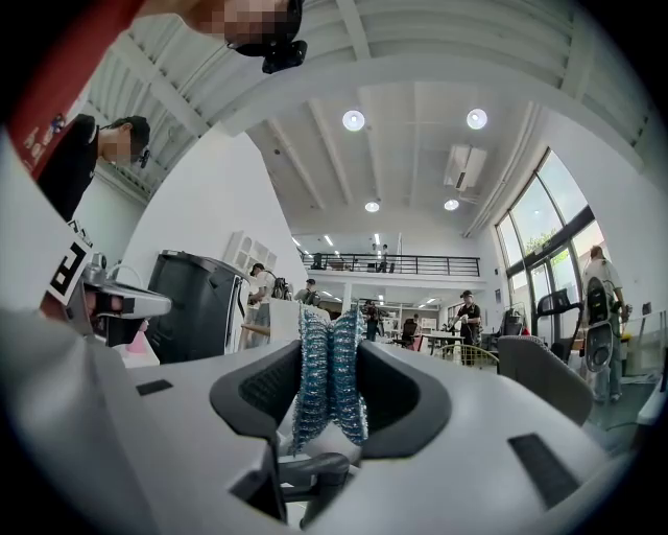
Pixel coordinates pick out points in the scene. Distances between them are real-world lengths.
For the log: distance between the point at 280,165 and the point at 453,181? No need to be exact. Roughly 550 centimetres
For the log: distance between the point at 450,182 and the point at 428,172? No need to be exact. Roughly 73 centimetres
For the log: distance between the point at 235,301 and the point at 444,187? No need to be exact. Roughly 601 centimetres
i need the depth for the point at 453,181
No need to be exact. Roughly 362 centimetres
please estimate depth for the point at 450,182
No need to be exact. Roughly 382 centimetres
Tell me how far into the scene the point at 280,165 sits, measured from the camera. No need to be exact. Roughly 466 centimetres
